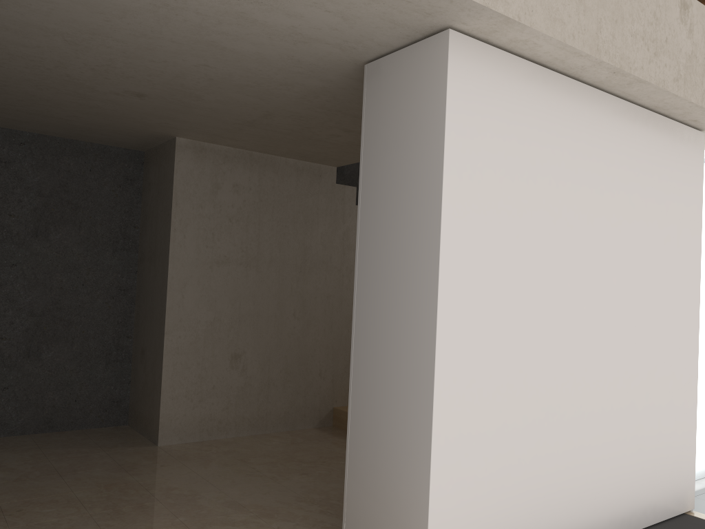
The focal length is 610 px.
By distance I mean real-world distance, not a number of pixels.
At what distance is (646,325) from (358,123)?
2279 mm

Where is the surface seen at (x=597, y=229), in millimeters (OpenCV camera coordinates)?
(1330, -188, 3310)

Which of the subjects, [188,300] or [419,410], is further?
[188,300]

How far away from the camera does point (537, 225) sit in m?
3.00

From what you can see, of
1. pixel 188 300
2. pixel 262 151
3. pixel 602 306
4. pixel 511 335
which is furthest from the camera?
pixel 262 151

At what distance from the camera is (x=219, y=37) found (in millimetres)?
2895

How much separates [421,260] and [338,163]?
127 inches

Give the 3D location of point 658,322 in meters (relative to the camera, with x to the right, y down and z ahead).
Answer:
(1.85, 0.35, 3.70)

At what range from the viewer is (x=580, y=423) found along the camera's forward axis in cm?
321

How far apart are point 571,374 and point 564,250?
0.65 meters

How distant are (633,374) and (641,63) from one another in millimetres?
1719

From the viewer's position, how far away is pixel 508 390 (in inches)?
113

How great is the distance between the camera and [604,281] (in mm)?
3349

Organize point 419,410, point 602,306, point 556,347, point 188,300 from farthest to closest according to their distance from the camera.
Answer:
point 188,300, point 602,306, point 556,347, point 419,410

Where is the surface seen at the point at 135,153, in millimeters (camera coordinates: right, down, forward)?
(-1975, -1014, 5570)

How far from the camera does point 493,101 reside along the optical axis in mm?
2807

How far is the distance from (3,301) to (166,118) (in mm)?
2067

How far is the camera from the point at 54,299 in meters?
5.16

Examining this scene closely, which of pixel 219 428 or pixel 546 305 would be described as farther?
pixel 219 428

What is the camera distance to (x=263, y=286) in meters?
5.45

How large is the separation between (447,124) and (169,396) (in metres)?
3.42

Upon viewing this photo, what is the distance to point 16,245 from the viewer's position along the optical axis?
5.00 meters

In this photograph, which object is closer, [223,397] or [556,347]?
[556,347]
